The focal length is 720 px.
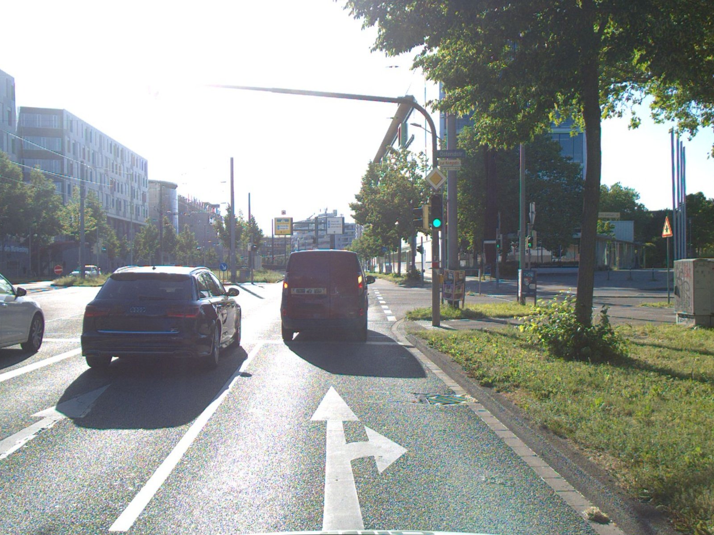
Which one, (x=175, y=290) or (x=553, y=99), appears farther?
(x=553, y=99)

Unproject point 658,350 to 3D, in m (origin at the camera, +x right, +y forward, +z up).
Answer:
(4.79, 11.58, -1.26)

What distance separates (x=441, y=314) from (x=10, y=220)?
222 ft

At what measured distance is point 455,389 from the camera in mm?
8977

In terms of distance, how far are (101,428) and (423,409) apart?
330 centimetres

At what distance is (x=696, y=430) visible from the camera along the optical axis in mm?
5707

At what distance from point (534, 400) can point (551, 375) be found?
1.24 m

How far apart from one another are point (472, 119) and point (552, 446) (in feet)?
23.0

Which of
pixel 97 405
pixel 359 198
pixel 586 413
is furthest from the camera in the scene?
pixel 359 198

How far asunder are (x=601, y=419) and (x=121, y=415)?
4620mm

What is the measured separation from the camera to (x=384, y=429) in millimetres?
6815

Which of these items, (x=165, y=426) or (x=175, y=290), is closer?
(x=165, y=426)

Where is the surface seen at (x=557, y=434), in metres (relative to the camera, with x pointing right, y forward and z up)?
(1.67, 6.08, -1.33)

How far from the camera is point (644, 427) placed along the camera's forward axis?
232 inches

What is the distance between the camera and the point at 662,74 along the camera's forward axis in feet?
29.4

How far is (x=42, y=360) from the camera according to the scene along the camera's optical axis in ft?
36.6

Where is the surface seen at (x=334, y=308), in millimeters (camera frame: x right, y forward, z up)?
(-434, 13834, -744)

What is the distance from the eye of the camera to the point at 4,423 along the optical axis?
6741mm

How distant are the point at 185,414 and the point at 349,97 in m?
11.9

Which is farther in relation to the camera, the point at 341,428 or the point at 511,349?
the point at 511,349

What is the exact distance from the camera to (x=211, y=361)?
9.84m

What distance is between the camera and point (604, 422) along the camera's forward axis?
613 centimetres

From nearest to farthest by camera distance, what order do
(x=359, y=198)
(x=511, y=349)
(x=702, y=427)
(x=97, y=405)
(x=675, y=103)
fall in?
(x=702, y=427) → (x=97, y=405) → (x=511, y=349) → (x=675, y=103) → (x=359, y=198)
